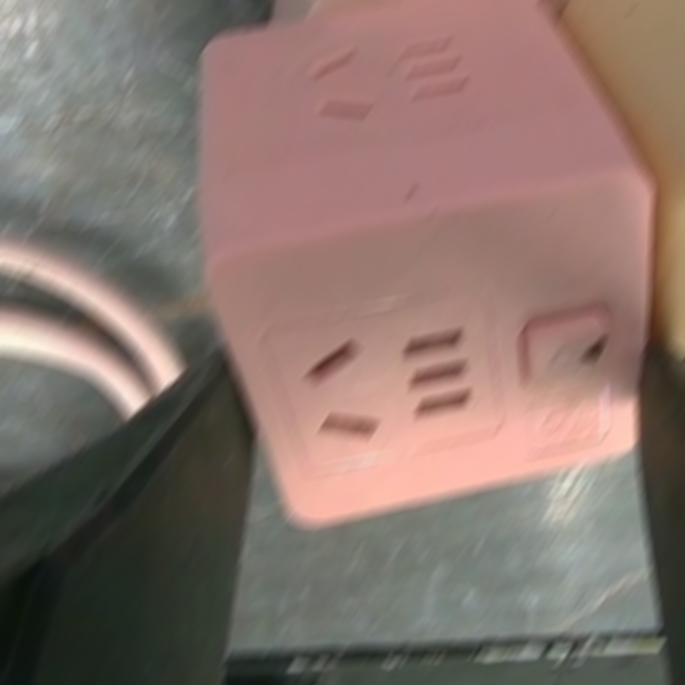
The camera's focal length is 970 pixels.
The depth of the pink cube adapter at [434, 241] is 5 in.
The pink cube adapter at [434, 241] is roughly 2 in across.
